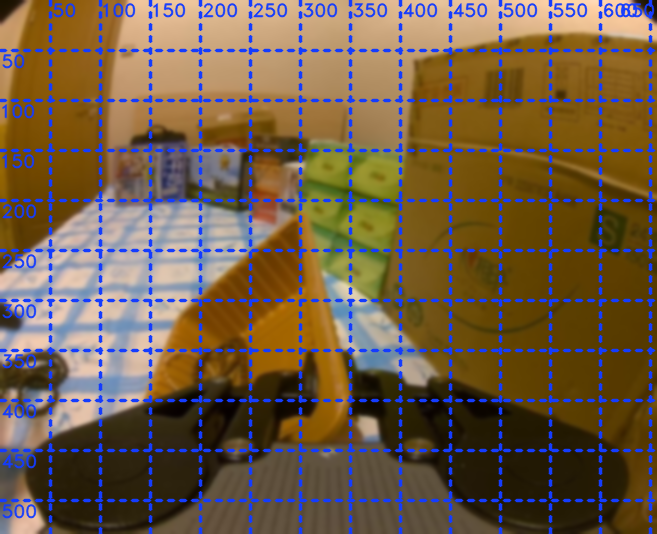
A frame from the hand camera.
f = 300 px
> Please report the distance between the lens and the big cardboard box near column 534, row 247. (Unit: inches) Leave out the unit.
8.7
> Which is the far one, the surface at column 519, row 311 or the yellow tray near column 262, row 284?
yellow tray near column 262, row 284
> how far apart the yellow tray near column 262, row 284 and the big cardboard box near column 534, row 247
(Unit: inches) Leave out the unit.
11.1
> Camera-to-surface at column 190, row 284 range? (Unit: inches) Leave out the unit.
19.6
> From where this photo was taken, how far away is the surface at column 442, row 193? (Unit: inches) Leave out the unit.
13.2
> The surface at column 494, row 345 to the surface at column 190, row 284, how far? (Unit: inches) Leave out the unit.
18.4
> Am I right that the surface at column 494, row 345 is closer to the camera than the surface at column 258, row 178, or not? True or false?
true
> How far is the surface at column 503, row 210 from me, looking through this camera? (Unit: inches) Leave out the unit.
9.8
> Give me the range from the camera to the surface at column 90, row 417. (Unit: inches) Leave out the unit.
8.7
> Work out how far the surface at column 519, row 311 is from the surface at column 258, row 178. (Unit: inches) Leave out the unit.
31.3
